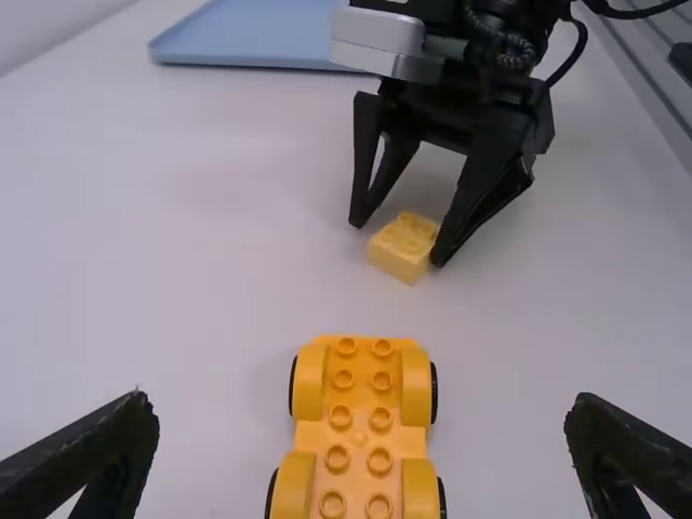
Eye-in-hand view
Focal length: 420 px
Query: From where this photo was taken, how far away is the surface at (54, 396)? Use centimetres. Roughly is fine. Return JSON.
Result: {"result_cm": 20}
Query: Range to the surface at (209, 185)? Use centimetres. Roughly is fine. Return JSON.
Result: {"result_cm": 32}
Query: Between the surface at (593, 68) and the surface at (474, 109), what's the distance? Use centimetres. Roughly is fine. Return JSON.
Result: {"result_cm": 35}
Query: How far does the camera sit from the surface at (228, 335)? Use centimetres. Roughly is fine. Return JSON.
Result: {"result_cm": 22}
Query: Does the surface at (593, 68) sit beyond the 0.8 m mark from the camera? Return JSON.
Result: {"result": false}
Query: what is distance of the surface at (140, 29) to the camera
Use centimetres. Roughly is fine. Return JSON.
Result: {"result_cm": 57}
